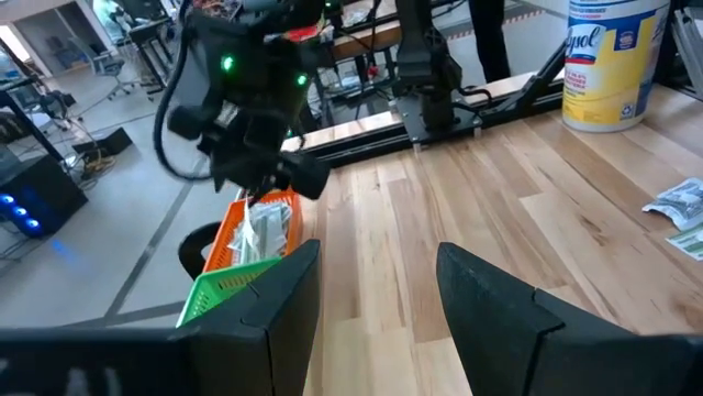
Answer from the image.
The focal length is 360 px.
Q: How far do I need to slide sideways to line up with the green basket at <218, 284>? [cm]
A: 17.5 cm to the left
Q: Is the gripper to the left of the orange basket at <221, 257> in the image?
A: no
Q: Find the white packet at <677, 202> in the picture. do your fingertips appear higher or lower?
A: lower
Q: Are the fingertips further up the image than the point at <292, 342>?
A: yes
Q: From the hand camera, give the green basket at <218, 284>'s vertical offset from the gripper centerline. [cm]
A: 18.5 cm down
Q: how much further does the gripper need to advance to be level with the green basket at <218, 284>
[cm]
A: about 27.1 cm
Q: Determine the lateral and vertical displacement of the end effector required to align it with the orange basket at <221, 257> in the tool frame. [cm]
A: 18.6 cm to the left / 17.5 cm down
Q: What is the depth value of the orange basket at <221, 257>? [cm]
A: about 47.0 cm
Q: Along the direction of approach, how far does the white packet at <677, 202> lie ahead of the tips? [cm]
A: about 26.7 cm
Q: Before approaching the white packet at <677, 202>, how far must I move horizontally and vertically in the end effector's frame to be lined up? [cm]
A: 34.4 cm to the right / 7.8 cm down
